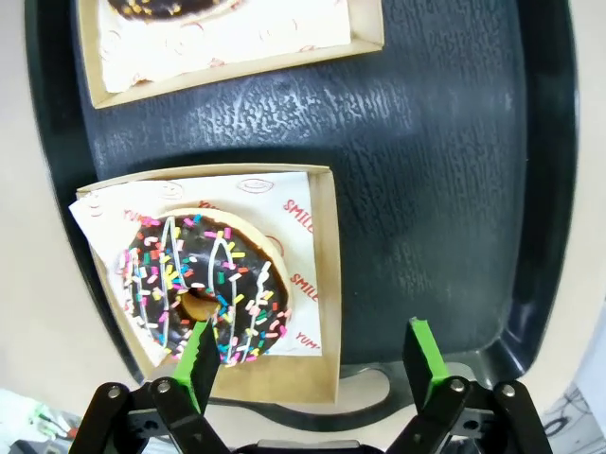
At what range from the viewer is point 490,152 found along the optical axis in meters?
0.157

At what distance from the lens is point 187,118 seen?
0.164 meters

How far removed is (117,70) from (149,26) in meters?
0.026

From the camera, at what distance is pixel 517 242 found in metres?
0.175

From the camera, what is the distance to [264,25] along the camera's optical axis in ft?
0.442

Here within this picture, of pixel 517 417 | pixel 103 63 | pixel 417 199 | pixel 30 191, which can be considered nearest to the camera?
pixel 517 417

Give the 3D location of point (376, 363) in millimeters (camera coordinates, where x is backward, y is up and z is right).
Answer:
(-221, -88, 49)

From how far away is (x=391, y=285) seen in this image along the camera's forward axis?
7.63 inches

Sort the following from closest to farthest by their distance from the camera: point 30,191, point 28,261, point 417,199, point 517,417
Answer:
point 517,417
point 417,199
point 30,191
point 28,261

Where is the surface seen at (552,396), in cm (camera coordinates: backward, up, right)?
(-23.7, -15.3, 23.4)

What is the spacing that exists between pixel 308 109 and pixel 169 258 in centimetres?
9.5

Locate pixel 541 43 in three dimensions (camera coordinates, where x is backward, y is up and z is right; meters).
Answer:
(-0.122, 0.095, 0.118)

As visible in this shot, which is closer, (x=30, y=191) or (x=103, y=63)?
(x=103, y=63)

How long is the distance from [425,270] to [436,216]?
33 millimetres

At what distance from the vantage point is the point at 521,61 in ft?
0.442

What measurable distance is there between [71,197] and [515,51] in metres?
0.260

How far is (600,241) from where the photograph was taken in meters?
0.174

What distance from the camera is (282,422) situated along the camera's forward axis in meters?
0.212

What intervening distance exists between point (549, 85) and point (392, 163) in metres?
0.095

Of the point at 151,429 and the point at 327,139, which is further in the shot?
the point at 327,139

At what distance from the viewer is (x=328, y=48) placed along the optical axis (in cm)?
13.0

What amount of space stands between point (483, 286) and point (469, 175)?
0.234 feet

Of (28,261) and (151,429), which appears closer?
(151,429)
